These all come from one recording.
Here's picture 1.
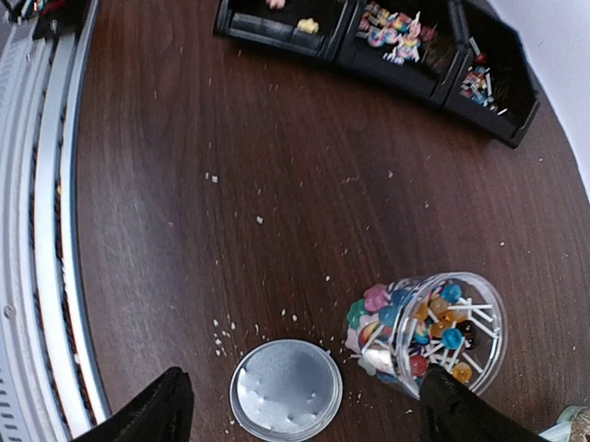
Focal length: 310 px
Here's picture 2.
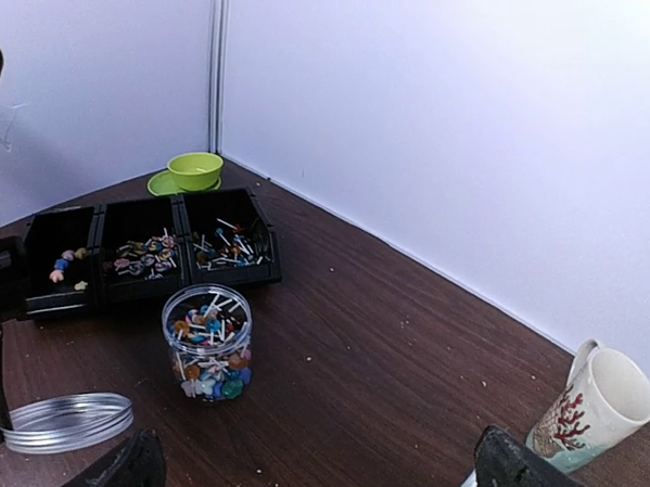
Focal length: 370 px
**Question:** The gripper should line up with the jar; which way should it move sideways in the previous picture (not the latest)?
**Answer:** right

